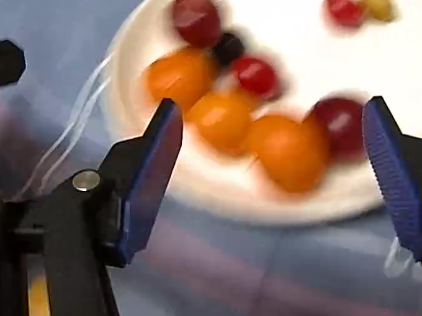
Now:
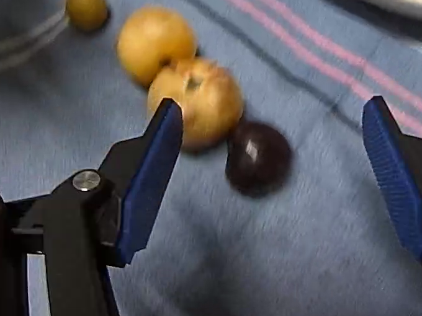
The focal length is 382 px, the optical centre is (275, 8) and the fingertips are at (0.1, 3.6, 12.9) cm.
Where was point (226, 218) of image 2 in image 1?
out of view
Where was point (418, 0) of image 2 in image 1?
[301, 209]
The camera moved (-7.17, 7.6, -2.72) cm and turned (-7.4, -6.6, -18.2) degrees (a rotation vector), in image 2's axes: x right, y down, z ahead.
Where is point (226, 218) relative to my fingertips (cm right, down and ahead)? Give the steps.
In image 1: out of view, so can't triangulate
Depth ≈ 13.7 cm
Right of the camera ≈ -2.0 cm
Down from the camera ≈ 8.5 cm
Offset = (right, down, depth) - fingertips = (-2.0, 8.5, 13.7) - (0.1, 3.6, 12.9) = (-2.1, 4.9, 0.8) cm
If I closed now, would that point be between the fingertips? no
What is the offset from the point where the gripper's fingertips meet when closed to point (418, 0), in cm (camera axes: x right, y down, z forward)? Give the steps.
In image 1: (301, 209)
Lens distortion: too large to triangulate
Depth ≈ 18.6 cm
Right of the camera ≈ 7.3 cm
Down from the camera ≈ -0.4 cm
Offset = (right, down, depth) - fingertips = (7.3, -0.4, 18.6) - (0.1, 3.6, 12.9) = (7.2, -4.0, 5.7) cm
If I closed now, would that point be between the fingertips? no
